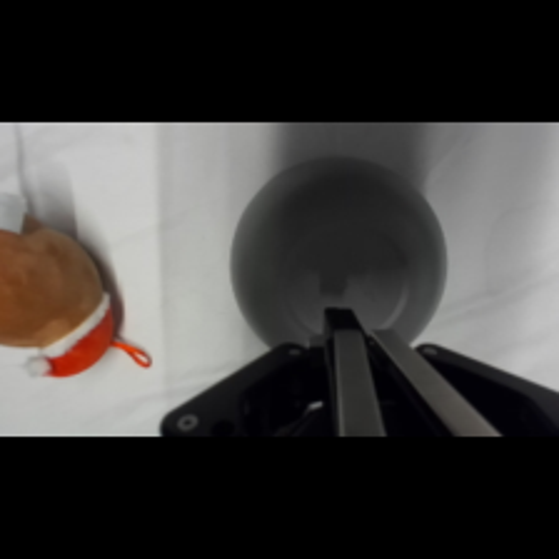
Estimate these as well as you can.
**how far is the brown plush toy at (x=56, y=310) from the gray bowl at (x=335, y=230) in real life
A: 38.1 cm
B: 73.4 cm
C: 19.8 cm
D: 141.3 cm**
C

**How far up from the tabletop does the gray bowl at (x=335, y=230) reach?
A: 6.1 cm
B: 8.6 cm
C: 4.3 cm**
A

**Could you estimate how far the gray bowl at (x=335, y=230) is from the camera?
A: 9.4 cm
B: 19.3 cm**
B

